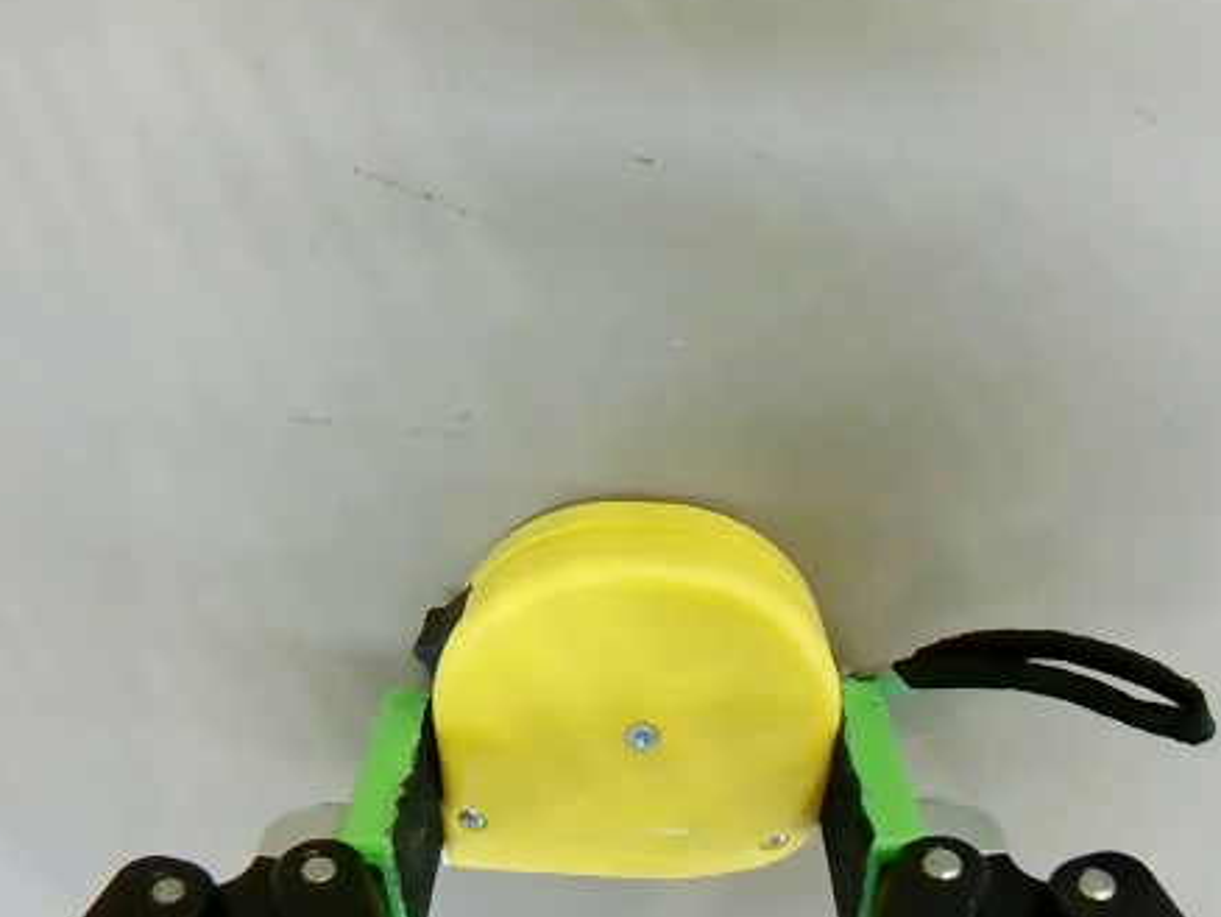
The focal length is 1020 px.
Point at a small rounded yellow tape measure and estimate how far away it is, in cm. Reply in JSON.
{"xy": [636, 675], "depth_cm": 12.3}
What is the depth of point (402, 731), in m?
0.124
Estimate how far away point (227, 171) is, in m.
0.132
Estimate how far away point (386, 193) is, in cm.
13.3
